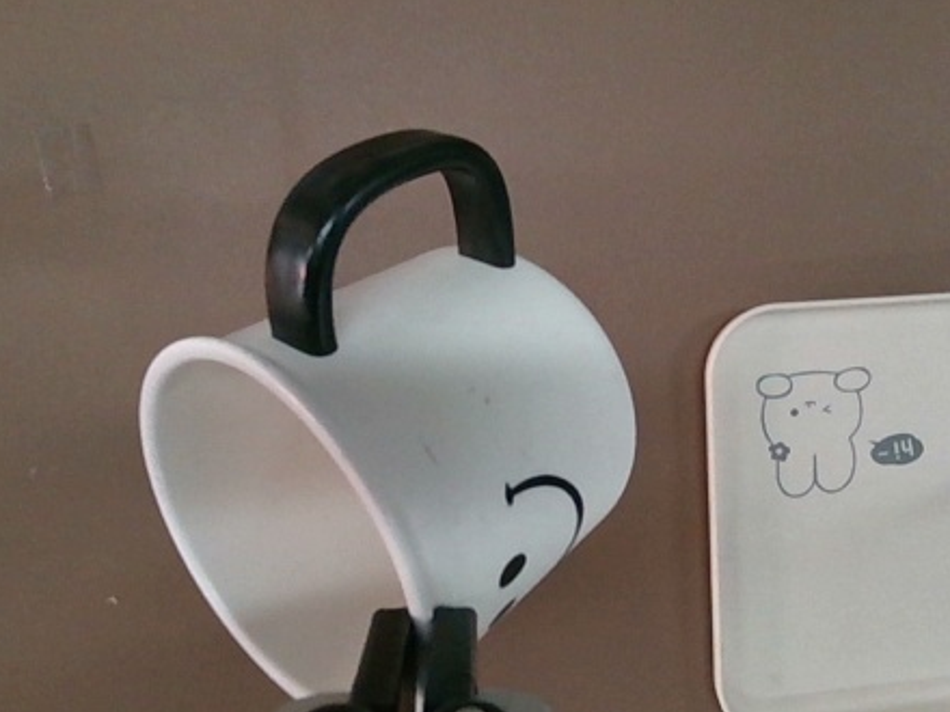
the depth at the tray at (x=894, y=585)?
42.3 centimeters
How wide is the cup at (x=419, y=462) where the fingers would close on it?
10.2 centimeters
